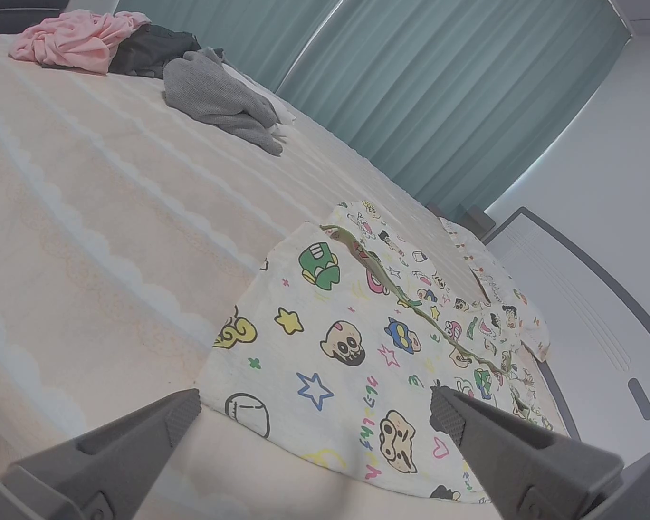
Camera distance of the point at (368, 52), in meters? 1.207 m
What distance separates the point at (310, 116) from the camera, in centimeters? 142.3 cm
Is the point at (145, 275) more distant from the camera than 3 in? Yes
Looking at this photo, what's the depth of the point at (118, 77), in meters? 0.289 m
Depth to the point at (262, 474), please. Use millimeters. 93 mm
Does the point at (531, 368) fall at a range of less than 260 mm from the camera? No
